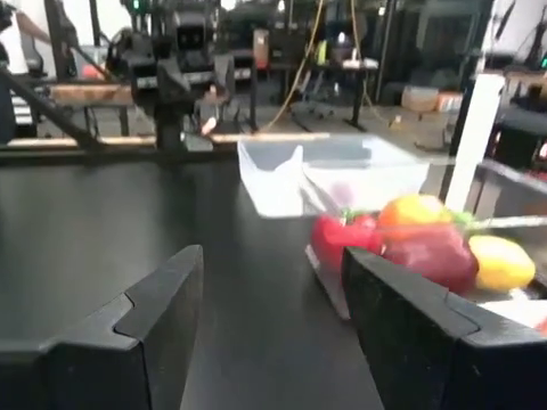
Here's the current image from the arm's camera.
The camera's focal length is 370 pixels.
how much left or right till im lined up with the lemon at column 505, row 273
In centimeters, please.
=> right 23.2
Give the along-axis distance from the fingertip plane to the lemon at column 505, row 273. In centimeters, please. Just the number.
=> 20.3
